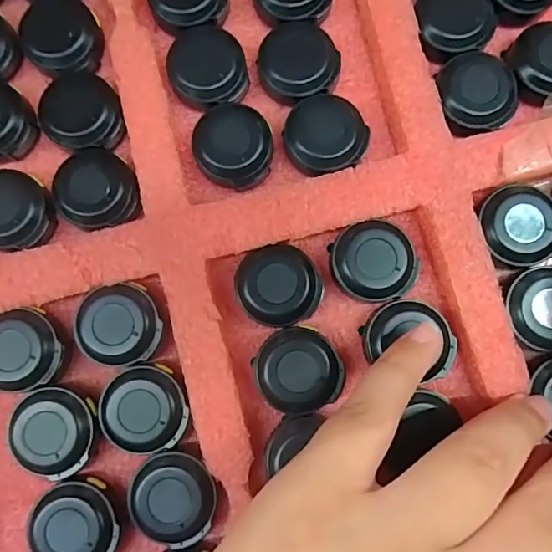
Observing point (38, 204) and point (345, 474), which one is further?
point (38, 204)

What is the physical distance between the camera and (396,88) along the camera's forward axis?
0.178m

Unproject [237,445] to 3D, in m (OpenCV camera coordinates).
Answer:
(-0.013, 0.057, 0.162)

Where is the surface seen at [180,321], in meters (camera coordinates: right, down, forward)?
(-0.033, 0.016, 0.168)

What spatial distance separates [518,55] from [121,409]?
19.1cm

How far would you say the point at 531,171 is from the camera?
0.576 feet

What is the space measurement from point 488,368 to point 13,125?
0.624ft

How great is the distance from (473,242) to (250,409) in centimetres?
9.9

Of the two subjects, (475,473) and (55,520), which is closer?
(475,473)

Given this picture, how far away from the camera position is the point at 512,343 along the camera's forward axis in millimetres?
167

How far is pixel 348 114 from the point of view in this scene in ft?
0.587

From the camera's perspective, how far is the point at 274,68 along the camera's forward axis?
0.179m

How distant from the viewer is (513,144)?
0.175 meters

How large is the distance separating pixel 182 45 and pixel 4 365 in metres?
0.131

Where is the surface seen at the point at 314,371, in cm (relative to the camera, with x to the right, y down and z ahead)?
(1.3, 3.3, 16.5)

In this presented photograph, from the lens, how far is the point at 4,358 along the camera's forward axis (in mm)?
166

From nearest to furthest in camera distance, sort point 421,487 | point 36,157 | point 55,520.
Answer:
point 421,487, point 55,520, point 36,157

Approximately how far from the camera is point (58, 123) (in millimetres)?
176

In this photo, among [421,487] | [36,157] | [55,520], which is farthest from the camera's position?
[36,157]

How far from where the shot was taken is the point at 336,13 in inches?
7.61

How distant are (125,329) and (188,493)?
0.192ft

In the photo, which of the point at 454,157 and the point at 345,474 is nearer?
the point at 345,474

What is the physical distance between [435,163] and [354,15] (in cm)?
7.1
